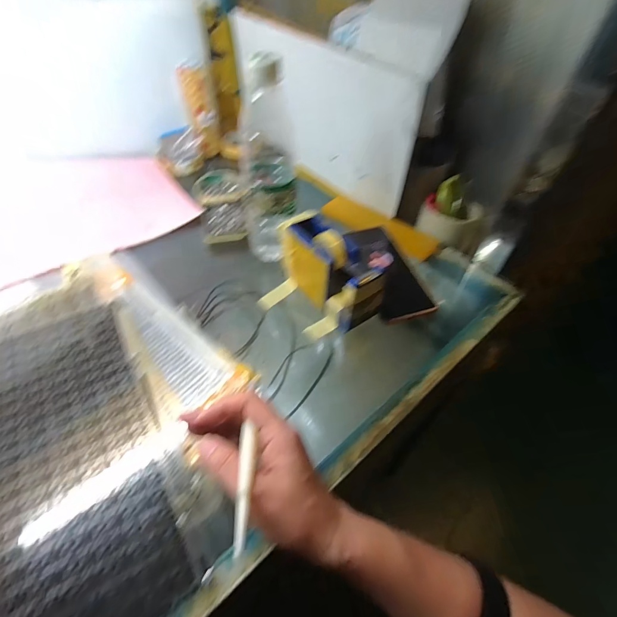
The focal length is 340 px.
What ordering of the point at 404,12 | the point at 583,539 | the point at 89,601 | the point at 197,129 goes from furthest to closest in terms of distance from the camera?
the point at 583,539
the point at 197,129
the point at 404,12
the point at 89,601

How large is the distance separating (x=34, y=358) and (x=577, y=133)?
1.950 ft

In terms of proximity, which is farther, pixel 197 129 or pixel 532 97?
pixel 197 129

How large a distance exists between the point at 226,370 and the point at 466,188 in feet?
1.472

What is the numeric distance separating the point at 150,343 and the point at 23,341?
0.140 meters

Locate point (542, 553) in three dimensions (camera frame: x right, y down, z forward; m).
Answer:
(0.608, 0.635, 0.872)

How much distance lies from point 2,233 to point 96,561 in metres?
0.447

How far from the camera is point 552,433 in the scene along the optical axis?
0.851m

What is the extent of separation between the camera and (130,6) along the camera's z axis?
0.730 meters

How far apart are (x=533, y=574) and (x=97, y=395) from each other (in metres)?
1.144

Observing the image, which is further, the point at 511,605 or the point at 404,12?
the point at 404,12

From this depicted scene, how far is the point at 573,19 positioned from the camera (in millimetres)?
335

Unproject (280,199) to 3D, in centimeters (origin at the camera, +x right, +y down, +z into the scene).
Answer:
(-3.3, -12.9, 39.8)

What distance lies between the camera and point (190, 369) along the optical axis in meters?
0.349

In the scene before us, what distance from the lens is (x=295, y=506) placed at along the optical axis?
22.0cm

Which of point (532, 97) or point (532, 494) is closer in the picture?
point (532, 97)

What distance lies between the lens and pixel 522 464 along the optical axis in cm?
91.0

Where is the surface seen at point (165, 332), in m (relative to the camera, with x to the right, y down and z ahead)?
(-0.161, 0.027, 0.380)

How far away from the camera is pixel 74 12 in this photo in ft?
2.295

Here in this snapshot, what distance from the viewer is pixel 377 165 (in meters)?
0.501

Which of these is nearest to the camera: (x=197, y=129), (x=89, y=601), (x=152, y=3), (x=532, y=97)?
(x=89, y=601)

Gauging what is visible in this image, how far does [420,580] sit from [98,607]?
221 millimetres

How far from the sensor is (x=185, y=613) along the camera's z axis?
0.233 meters
